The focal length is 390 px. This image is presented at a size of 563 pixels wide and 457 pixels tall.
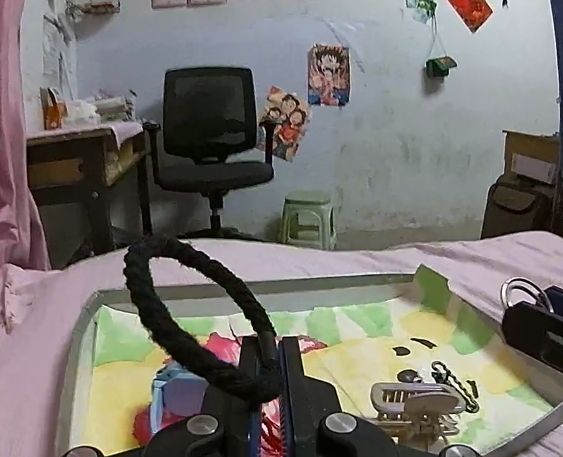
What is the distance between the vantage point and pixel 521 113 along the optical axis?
96.05 inches

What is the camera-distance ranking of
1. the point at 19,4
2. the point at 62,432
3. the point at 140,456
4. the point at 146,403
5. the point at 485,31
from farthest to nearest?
1. the point at 485,31
2. the point at 19,4
3. the point at 146,403
4. the point at 62,432
5. the point at 140,456

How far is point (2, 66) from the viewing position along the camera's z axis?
0.644 metres

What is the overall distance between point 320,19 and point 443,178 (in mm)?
1275

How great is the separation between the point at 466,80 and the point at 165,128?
1934mm

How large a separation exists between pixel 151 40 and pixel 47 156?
126.9cm

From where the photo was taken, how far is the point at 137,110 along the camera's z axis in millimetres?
1875

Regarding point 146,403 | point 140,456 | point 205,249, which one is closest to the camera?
point 140,456

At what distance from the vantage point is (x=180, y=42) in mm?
1836

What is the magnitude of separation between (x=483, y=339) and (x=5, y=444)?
1.291 ft

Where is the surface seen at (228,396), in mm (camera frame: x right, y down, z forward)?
(-12, 38, 82)

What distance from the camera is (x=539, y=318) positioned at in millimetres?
117

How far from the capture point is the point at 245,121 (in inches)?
72.55

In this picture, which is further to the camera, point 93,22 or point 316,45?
point 316,45

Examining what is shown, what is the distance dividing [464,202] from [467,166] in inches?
9.96

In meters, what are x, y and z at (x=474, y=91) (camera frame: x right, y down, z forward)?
(1.314, -0.949, 2.305)

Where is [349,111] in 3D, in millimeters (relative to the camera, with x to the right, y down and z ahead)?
(397, -679, 2159)

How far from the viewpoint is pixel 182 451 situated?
0.065 meters

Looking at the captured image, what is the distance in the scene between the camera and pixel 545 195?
4.204 feet

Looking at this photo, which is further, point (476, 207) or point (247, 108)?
point (476, 207)

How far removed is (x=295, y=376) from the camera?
92 millimetres

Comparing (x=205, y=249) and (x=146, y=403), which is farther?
(x=205, y=249)

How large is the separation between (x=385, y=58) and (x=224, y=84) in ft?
3.276
